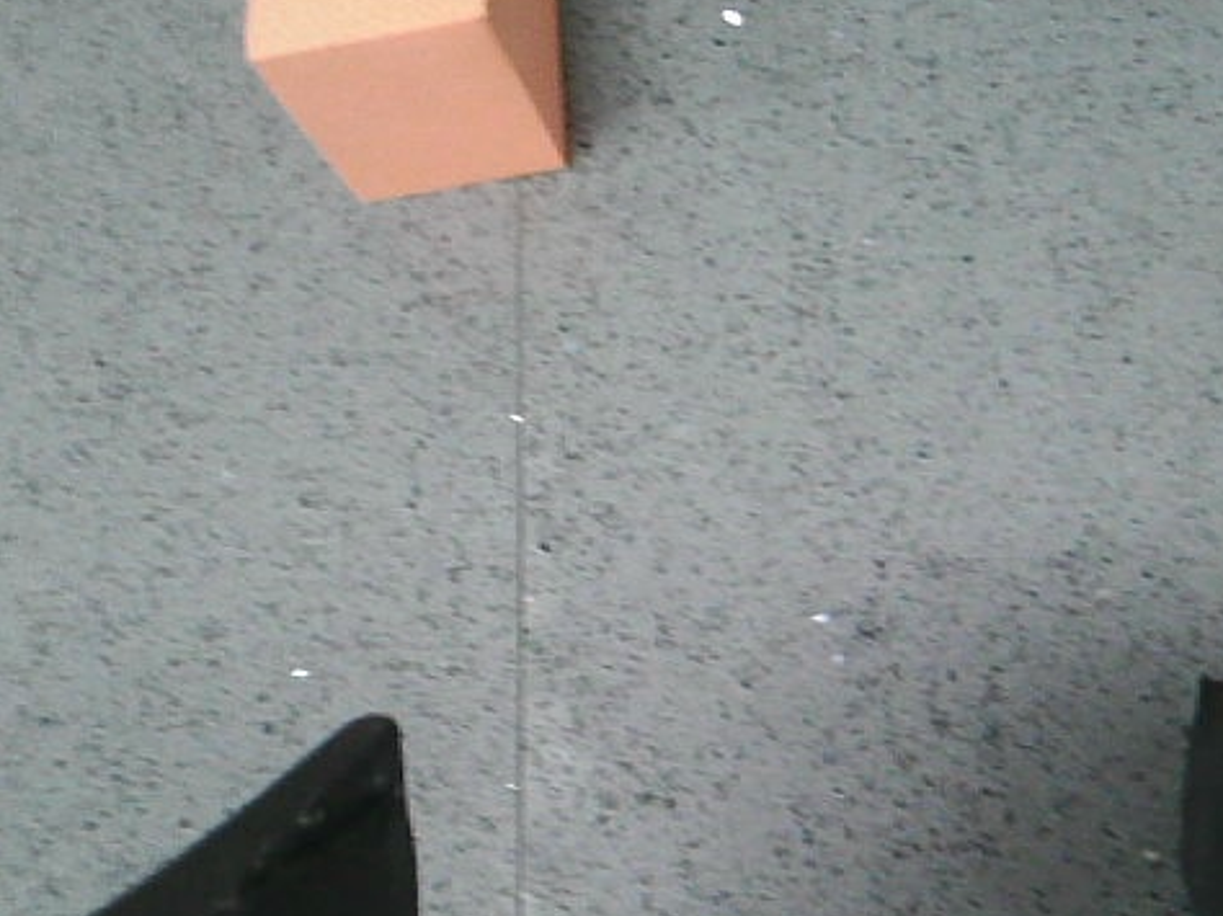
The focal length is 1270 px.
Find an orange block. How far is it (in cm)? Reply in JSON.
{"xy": [401, 32], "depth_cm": 30.5}
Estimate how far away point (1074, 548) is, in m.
0.297
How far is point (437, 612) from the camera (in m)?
0.312
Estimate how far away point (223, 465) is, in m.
0.336
